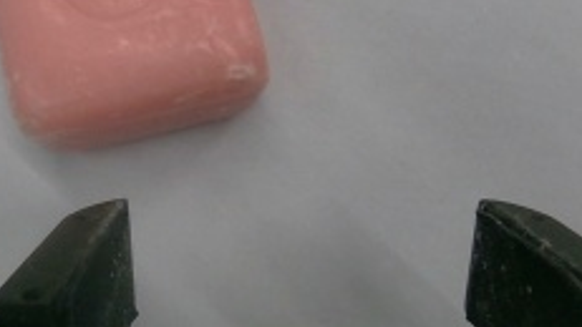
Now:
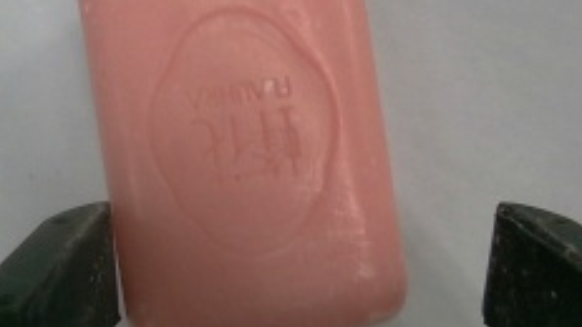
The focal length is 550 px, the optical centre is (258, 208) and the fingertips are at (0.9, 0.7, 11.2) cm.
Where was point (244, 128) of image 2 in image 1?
out of view
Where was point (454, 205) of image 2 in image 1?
[324, 31]
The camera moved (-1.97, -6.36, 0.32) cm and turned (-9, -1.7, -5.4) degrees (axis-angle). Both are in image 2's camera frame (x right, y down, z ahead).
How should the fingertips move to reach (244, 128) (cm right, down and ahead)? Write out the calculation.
Match in image 1: out of view, so can't triangulate
Estimated depth ≈ 9.6 cm
Right of the camera = (x − centre x) × depth / focal length = (244 − 258) × 9.6 / 550 = -0.2 cm
Down from the camera = (y − centre y) × depth / focal length = (128 − 208) × 9.6 / 550 = -1.4 cm
From the fingertips = (right, down, depth) − fingertips = (-0.2, -1.4, 9.6) − (0.9, 0.7, 11.2) = (-1.1, -2.1, -1.6) cm
Between the fingers? no
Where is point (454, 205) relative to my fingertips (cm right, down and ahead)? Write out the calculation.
Match in image 1: (324, 31)
Lens distortion: small
Corrected for the turn = (324, 31) rotated by (9, 1.7, 5.4) degrees = (367, -63)
Parallax in y = -63 − 205 = -268 px
Pixels from centre = -63 − 208 = -271 px
Depth = (focal length × move down − pixels from centre × move ahead) / parallax = (550 × (-6.36) − (-271) × 0.32) / (-268) = (-3498 − (-86.72)) / (-268) = -3411.28 / (-268) = 12.7 cm
Right of the camera = (x − centre x) × depth / focal length = (454 − 258) × 12.7 / 550 = 4.5 cm
Down from the camera = (y − centre y) × depth / focal length = (205 − 208) × 12.7 / 550 = -0.1 cm
From the fingertips = (right, down, depth) − fingertips = (4.5, -0.1, 12.7) − (0.9, 0.7, 11.2) = (3.6, -0.8, 1.5) cm
Between the fingers? no
